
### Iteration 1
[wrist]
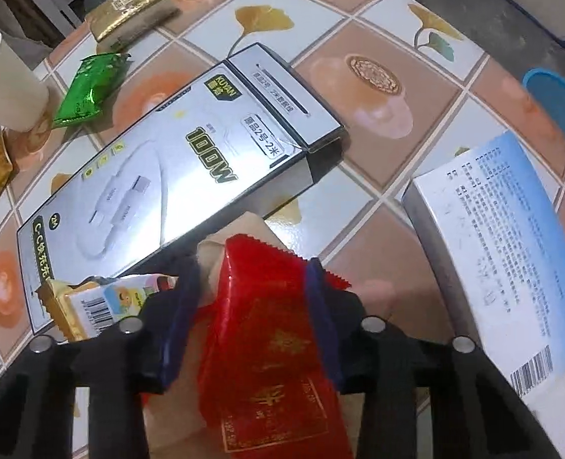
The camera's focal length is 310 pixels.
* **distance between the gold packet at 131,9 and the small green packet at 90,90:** 8 centimeters
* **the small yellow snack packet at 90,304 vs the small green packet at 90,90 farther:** the small green packet
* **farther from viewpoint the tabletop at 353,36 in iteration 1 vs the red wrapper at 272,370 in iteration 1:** the tabletop
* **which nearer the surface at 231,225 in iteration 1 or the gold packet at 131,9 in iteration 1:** the surface at 231,225 in iteration 1

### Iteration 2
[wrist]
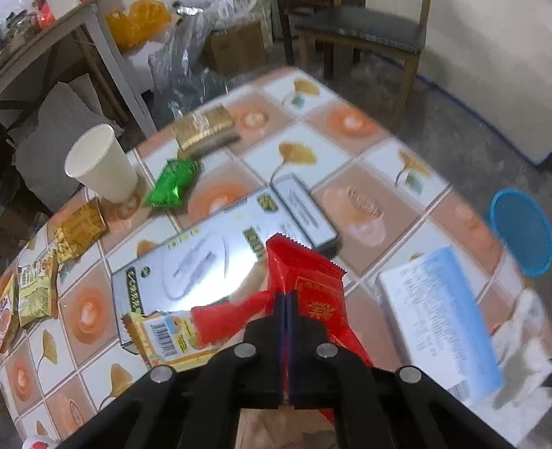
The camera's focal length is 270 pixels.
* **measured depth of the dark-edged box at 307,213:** 23 centimeters
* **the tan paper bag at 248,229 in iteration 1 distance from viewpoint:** 13 centimeters
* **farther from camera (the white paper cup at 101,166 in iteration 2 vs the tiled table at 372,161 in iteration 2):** the tiled table
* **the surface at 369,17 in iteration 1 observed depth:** 18 centimeters
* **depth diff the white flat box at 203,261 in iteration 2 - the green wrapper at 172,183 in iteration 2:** -6 centimeters
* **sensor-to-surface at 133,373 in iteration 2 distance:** 20 centimeters
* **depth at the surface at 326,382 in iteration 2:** 6 centimeters
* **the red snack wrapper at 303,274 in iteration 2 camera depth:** 13 centimeters
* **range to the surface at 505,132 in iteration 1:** 13 centimeters
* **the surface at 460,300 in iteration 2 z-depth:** 16 centimeters
